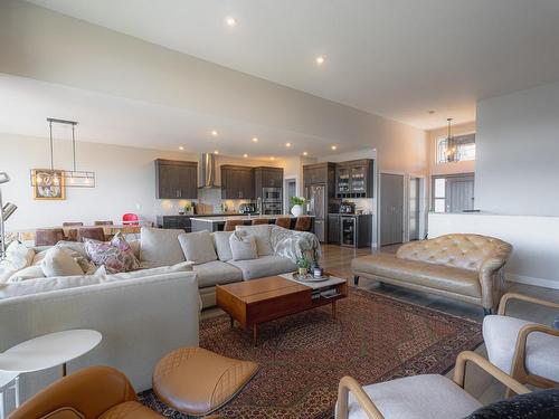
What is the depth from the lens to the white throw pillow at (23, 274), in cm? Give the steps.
Edges: (7, 280), (44, 275)
Physical size across the view: about 29.1 cm
Apparent size = sqrt((44 - 7)^2 + (280 - 275)^2) = 37 px
Focal length: about 280 px
Distance = focal length * physical size / apparent size = 280 * 29.1 / 37 = 220.2 cm
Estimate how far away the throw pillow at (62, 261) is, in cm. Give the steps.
Edges: (40, 265), (80, 265)
Physical size across the view: about 34.0 cm
Apparent size = 80 - 40 = 40 px
Distance = focal length * physical size / apparent size = 280 * 34.0 / 40 = 238.0 cm
